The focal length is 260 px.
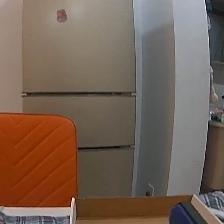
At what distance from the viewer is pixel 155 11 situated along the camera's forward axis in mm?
1512

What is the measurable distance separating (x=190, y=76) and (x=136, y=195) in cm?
93.1

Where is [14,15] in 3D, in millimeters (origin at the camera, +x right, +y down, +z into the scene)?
(-600, -635, 1478)

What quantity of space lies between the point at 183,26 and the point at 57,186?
1105 millimetres

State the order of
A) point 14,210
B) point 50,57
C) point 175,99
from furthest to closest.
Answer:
point 175,99
point 50,57
point 14,210

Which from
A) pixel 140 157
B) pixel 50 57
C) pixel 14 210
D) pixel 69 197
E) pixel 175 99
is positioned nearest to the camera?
pixel 14 210

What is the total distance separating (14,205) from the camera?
657 millimetres

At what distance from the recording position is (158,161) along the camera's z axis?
59.23 inches

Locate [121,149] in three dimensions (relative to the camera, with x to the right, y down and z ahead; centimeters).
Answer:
(4.8, 17.5, 119.2)

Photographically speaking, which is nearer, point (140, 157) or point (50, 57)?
point (50, 57)

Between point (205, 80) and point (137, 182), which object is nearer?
point (205, 80)

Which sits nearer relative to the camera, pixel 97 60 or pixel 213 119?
pixel 97 60

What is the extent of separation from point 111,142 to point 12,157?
0.577 meters

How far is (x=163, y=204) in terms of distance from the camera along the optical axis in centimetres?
46.4

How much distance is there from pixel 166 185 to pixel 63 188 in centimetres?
90.1

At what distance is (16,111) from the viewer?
5.028 feet

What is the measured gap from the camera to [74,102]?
1112mm

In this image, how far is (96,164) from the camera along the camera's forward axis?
3.807ft

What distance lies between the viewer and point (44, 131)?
2.230ft

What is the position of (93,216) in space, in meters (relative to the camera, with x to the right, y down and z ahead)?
(-0.029, 0.191, 0.442)

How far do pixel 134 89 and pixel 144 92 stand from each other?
547mm

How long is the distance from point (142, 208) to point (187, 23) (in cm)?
116.5

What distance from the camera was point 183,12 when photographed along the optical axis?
1.326 metres
